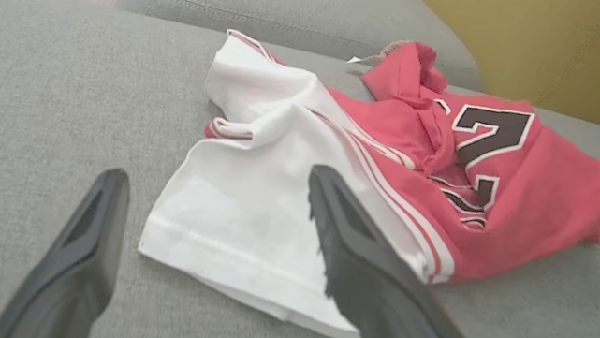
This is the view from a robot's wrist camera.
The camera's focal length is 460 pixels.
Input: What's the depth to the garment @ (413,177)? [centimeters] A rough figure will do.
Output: 25
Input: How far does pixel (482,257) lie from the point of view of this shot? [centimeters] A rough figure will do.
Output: 25
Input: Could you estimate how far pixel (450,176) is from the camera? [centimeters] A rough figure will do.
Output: 32
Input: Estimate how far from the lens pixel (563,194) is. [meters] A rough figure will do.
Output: 0.27
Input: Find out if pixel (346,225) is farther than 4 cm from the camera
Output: Yep
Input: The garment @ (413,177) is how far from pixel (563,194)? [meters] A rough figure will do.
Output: 0.09
